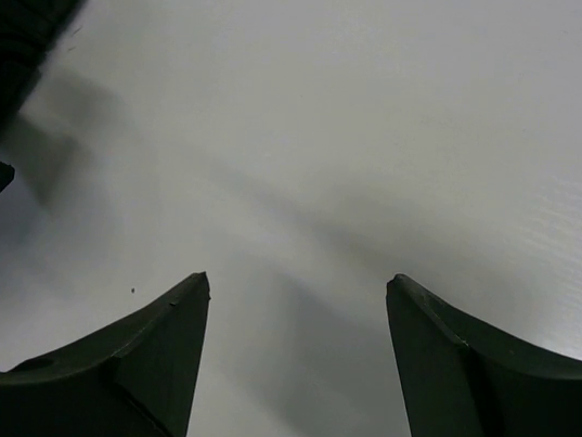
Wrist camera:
From the look of it, point (x=0, y=359) is 12.7 inches from the camera.
Point (x=312, y=2) has a depth from the camera of 10.9 inches.
The z-distance from the camera to point (x=26, y=325) is 12.5 inches.
Point (x=321, y=433) lies at roughly 8.3 inches from the camera.
Looking through the camera, point (x=172, y=351) is about 4.3 inches away.
